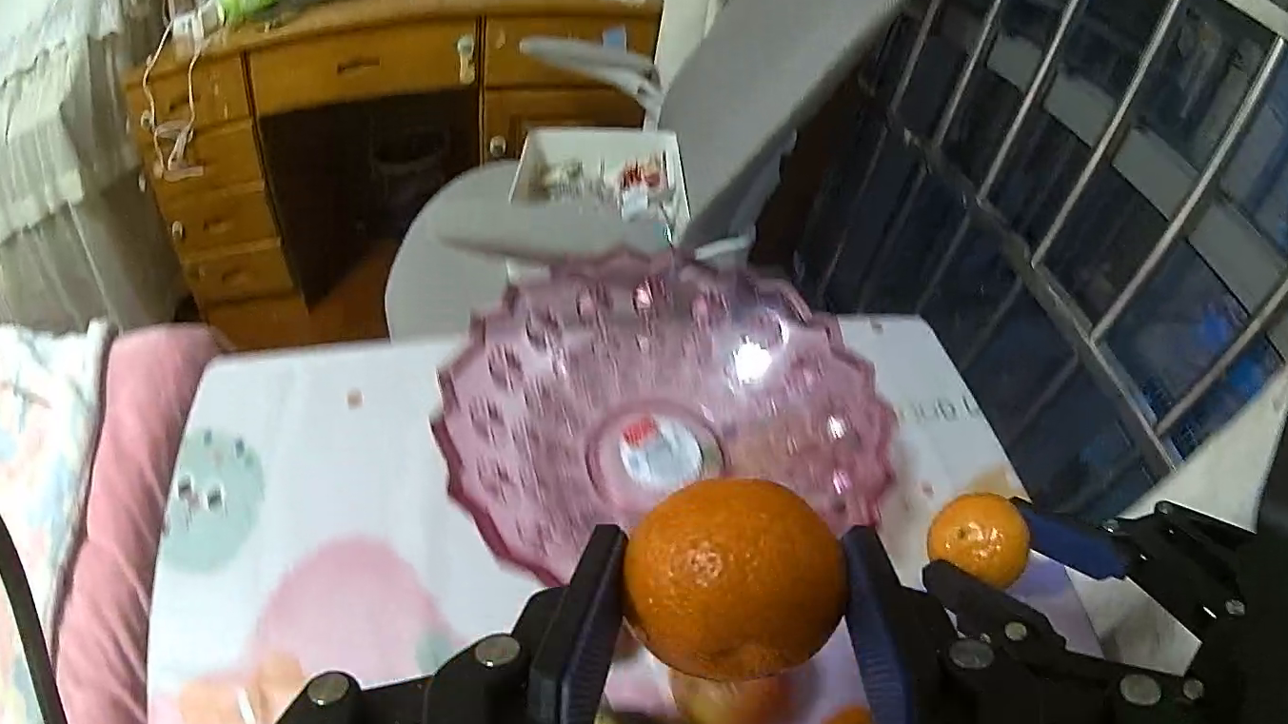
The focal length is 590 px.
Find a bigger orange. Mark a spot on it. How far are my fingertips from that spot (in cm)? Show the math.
Where the fingertips would meet: at (724, 548), depth ≈ 13.1 cm
Bigger orange: at (731, 567), depth ≈ 10.0 cm
Ahead = object depth − fingertip depth = 10.0 − 13.1 = -3.1 cm
Right of the fingertips ≈ 0.1 cm
Down from the fingertips ≈ -0.5 cm
Straight-line distance = √(ahead² + right² + down²) = √((-3.1)² + 0.1² + (-0.5)²) = 3.1 cm
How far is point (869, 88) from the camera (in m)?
0.802
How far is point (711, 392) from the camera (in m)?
0.428
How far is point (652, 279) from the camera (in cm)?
42.2
